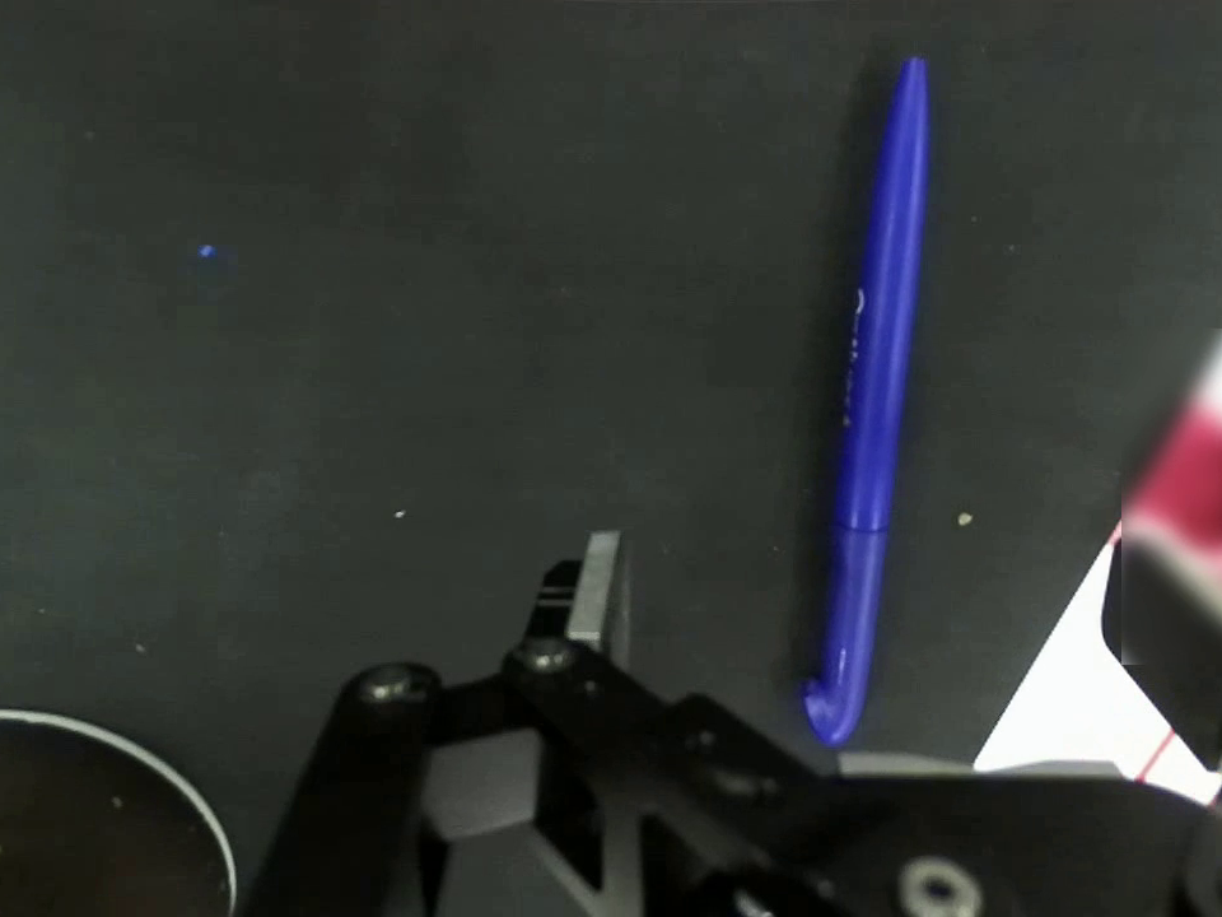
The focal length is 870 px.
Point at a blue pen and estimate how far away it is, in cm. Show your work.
Location: (866, 383)
Edges: (828, 745), (920, 57)
Span in the image = √((920 − 828)² + (745 − 57)²) = 694 px
Actual span ≈ 13.9 cm
Distance = focal length × actual span ÷ span in the image = 870 × 13.9 ÷ 694 = 17.4 cm
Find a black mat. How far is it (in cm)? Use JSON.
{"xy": [302, 307], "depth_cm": 16.1}
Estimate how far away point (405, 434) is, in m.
0.170
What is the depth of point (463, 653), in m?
0.187
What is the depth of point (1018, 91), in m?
0.165
